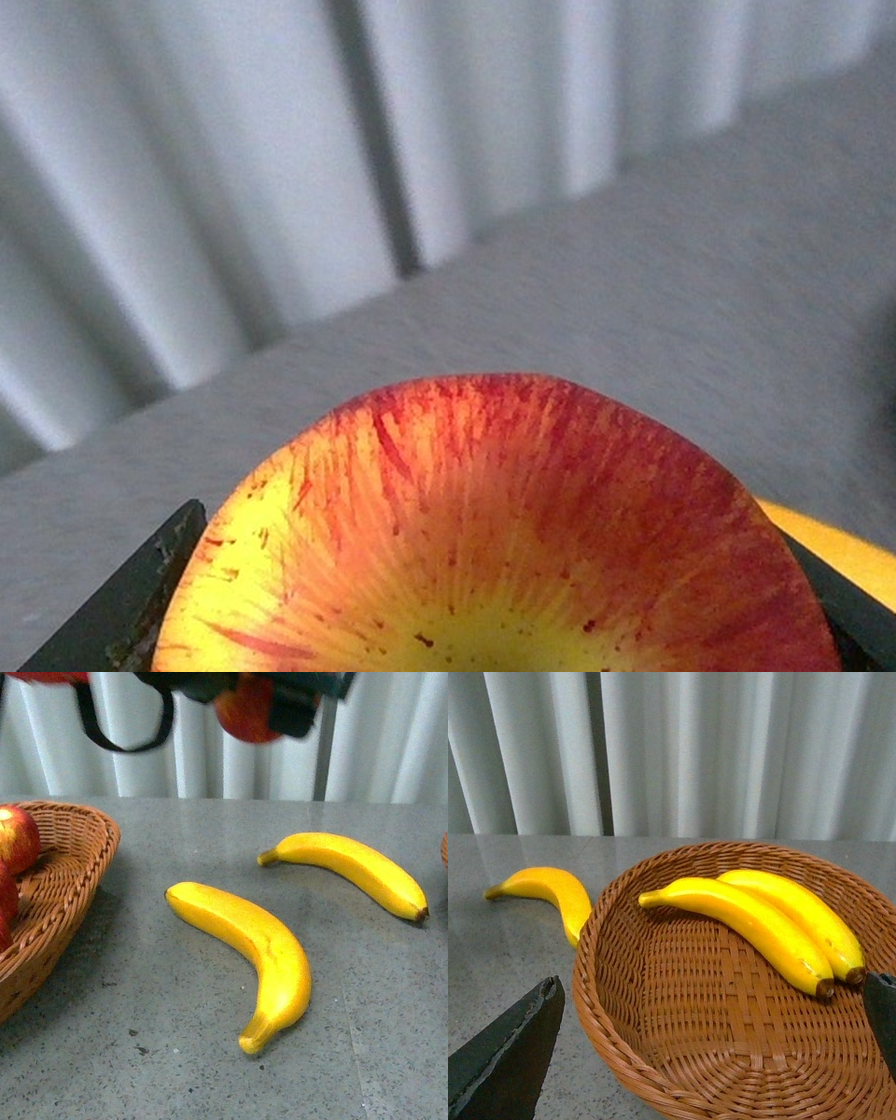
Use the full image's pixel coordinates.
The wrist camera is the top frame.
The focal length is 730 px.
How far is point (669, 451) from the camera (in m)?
0.07
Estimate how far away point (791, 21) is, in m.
0.48
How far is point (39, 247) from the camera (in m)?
0.38
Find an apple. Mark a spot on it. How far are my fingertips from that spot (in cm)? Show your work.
Where the fingertips would meet: pixel (453, 487), depth ≈ 10.2 cm
Apple: pixel (509, 583), depth ≈ 6.6 cm
Forward = object depth - fingertip depth = 6.6 - 10.2 = -3.6 cm
Right of the fingertips ≈ 0.1 cm
Down from the fingertips ≈ 0.2 cm
Total distance = √(forward² + right² + down²) = √((-3.6)² + 0.1² + 0.2²) = 3.6 cm
